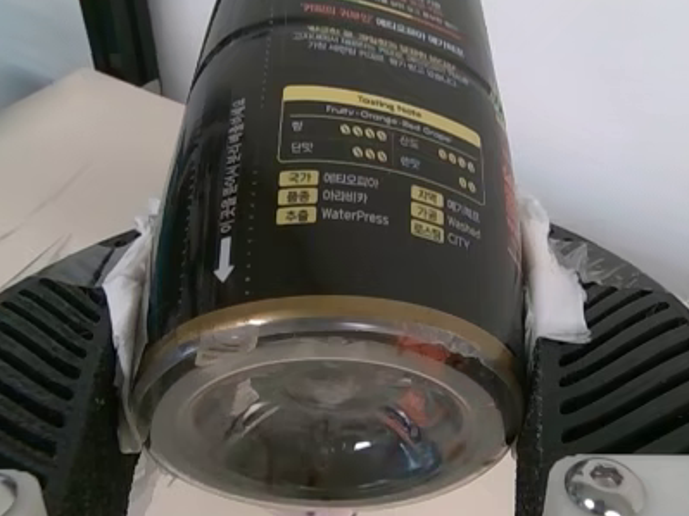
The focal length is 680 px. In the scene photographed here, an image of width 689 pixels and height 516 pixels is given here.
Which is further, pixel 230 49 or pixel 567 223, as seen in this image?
pixel 567 223

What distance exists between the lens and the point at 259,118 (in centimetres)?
9.9

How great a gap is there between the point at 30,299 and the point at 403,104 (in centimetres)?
6.0

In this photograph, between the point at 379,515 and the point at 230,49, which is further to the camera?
the point at 379,515

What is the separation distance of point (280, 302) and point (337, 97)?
3.4 cm

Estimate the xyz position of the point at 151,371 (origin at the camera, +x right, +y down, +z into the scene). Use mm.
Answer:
(-25, 15, 90)

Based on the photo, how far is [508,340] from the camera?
0.091 m

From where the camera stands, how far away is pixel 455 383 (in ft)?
0.294

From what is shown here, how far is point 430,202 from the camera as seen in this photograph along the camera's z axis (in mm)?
93

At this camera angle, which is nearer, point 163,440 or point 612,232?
point 163,440

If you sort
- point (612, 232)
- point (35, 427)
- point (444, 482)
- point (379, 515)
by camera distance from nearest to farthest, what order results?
point (35, 427) → point (444, 482) → point (379, 515) → point (612, 232)

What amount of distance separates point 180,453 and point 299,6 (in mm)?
72

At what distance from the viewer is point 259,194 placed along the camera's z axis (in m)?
0.092

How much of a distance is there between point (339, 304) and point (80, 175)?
46.7 cm

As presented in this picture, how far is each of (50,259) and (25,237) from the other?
0.031 metres

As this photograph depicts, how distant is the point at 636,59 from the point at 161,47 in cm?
40.5

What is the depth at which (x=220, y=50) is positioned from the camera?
0.113m

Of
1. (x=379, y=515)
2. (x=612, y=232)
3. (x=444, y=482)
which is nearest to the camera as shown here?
(x=444, y=482)

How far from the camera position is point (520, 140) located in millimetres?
469

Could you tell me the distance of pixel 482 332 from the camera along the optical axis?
0.287 feet

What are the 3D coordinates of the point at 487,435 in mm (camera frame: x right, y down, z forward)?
(21, 26, 99)

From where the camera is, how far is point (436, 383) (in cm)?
9.0

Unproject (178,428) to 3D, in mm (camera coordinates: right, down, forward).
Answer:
(-23, 24, 98)
